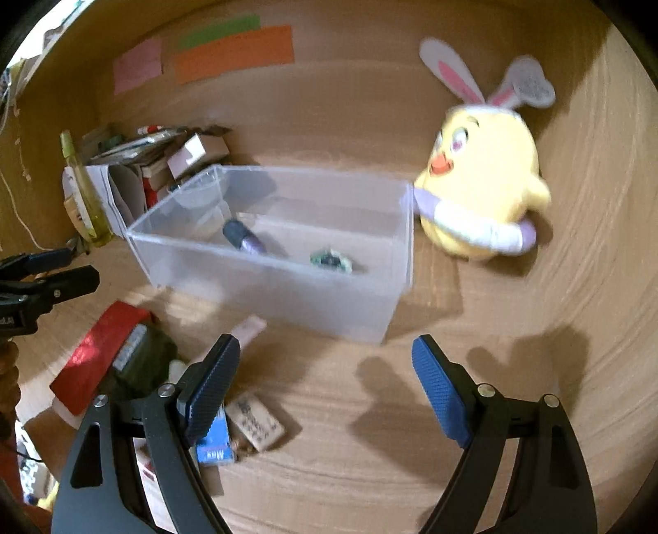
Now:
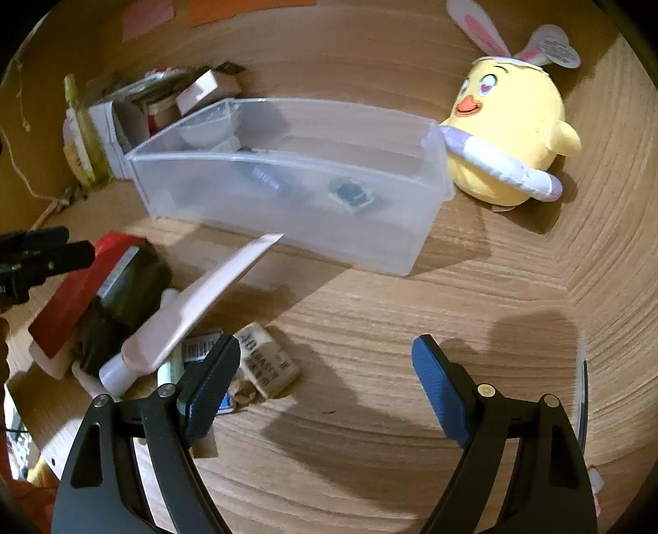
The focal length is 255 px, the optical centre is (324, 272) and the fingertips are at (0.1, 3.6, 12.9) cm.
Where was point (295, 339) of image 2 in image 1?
[282, 404]
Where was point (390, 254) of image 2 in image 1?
[365, 324]
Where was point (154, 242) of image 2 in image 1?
[157, 312]
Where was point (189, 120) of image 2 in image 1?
[181, 189]
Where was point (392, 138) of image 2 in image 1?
[369, 202]
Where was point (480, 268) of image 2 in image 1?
[452, 327]
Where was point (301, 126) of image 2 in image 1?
[285, 192]
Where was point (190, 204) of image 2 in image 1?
[186, 273]
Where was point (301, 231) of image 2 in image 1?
[286, 305]
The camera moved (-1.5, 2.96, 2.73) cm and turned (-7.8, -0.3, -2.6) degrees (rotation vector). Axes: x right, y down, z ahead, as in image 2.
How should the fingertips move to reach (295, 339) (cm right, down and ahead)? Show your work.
In image 1: (282, 404)
Lens distortion: too large to triangulate
Depth: about 14.5 cm
Right of the camera = (x - centre x) * depth / focal length = (295 - 324) * 14.5 / 255 = -1.6 cm
Down from the camera = (y - centre y) * depth / focal length = (339 - 272) * 14.5 / 255 = 3.8 cm
Offset = (right, down, depth) - fingertips = (-1.6, 3.8, 14.5) - (0.1, 3.6, 12.9) = (-1.7, 0.2, 1.6) cm
Between the fingers? maybe
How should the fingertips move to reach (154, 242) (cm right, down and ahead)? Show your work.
In image 1: (157, 312)
Lens distortion: too large to triangulate
Depth: about 19.7 cm
Right of the camera: about -15.7 cm
Down from the camera: about -2.8 cm
Offset = (right, down, depth) - fingertips = (-15.7, -2.8, 19.7) - (0.1, 3.6, 12.9) = (-15.8, -6.4, 6.8) cm
Between the fingers? no
